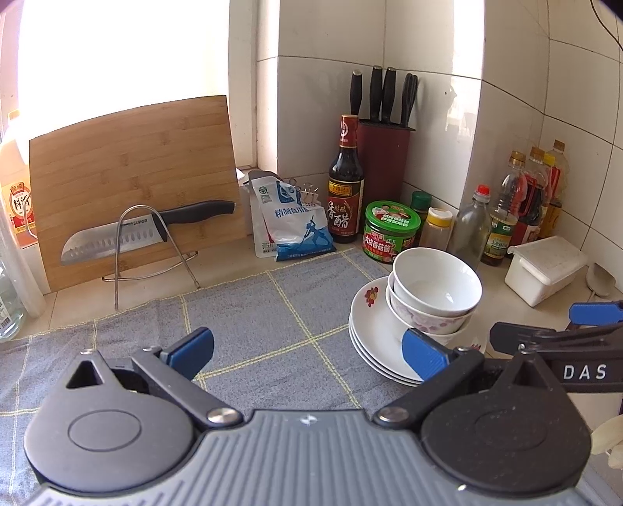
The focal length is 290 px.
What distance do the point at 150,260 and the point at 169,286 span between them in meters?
0.057

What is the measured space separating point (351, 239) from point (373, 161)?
16.0cm

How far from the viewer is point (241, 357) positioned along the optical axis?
0.331 m

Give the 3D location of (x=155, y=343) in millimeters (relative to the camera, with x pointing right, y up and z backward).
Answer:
(-201, -109, -333)

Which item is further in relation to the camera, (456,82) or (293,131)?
(293,131)

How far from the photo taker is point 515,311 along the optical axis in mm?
408

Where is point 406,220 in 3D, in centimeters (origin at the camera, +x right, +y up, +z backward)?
(17.6, 7.3, -50.2)

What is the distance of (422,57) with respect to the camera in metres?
0.440

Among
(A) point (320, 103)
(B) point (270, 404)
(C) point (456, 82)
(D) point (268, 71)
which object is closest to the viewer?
(B) point (270, 404)

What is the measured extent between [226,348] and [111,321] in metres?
0.192

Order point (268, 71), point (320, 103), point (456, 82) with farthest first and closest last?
point (320, 103) → point (268, 71) → point (456, 82)

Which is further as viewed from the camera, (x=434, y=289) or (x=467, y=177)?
(x=467, y=177)

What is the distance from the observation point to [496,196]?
0.507 m

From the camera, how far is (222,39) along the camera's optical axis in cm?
45.1

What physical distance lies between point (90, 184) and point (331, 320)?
1.351 feet

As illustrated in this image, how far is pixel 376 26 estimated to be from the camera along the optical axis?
0.470 meters

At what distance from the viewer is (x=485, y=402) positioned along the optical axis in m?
0.055

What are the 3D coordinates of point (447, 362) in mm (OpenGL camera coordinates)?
(52, -38, -96)

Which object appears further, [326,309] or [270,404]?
[326,309]

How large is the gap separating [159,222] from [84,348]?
0.219 metres

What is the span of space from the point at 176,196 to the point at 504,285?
60.3cm

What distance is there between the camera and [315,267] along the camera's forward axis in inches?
19.55

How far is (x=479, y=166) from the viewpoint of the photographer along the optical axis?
0.457 m
